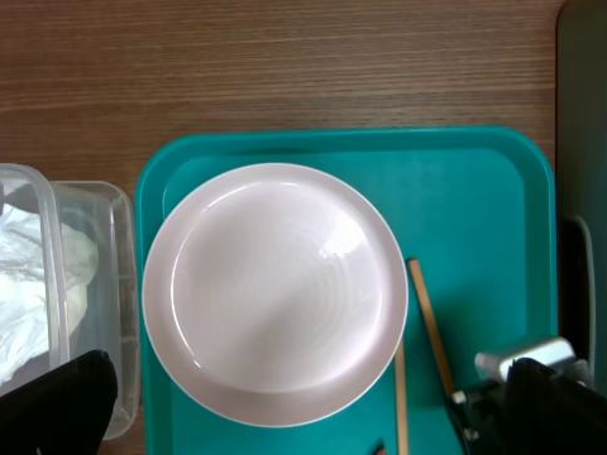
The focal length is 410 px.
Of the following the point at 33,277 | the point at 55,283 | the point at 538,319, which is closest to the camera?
the point at 55,283

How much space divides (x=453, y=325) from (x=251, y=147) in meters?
0.201

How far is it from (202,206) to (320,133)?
0.099 meters

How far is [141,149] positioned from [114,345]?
0.148 metres

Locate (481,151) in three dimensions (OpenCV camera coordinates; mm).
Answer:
(134, -57, 305)

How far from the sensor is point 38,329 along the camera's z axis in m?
0.281

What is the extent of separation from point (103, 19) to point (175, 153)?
119mm

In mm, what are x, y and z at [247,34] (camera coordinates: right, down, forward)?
(-42, -144, 308)

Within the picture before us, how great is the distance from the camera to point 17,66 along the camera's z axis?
31.0 cm

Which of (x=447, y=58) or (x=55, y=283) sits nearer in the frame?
(x=55, y=283)

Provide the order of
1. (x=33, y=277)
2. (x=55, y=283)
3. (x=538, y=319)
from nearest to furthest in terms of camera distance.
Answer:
(x=55, y=283) → (x=33, y=277) → (x=538, y=319)

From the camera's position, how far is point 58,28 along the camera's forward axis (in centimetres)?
30.9

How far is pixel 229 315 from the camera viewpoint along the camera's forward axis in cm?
30.6

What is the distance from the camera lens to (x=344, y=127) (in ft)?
1.013

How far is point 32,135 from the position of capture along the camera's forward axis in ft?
1.019

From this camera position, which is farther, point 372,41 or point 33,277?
point 372,41

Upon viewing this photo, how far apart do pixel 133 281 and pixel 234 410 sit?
0.390 feet

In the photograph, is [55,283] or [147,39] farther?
[147,39]

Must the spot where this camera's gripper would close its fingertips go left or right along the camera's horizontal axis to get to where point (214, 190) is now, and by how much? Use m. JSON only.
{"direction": "left", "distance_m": 0.064}

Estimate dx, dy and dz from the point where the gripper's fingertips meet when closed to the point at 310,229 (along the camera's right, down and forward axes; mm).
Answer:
(4, -33, 209)

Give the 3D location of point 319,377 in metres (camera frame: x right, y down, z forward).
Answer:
(0.012, 0.112, 0.306)

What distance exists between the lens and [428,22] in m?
0.308

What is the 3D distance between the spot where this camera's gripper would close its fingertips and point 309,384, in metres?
0.227

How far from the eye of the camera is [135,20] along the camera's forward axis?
309 millimetres

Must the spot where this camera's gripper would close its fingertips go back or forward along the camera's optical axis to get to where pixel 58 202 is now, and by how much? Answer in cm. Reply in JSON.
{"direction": "forward", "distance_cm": 12.0}

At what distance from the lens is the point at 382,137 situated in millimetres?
296

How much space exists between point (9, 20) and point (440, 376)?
419mm
